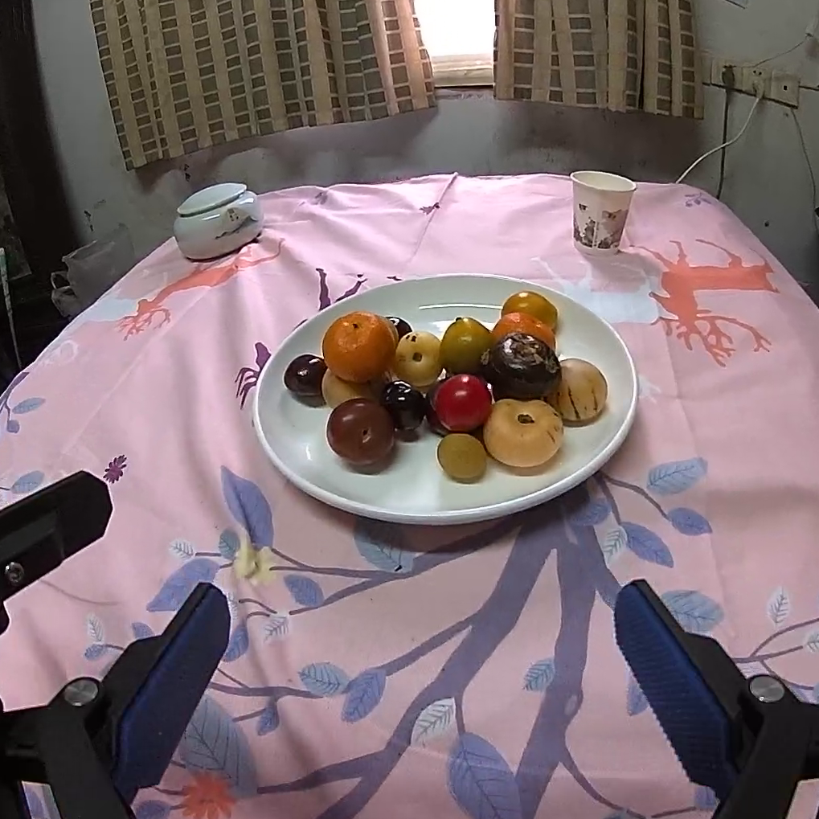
What's the grasp width for the red fruit at 460,402? (in inches) Answer: 1.3 inches
What's the grasp width for the orange at 358,347? (in inches) Answer: 1.8 inches
which one is more distant the paper cup or the red fruit at 460,402 Answer: the paper cup
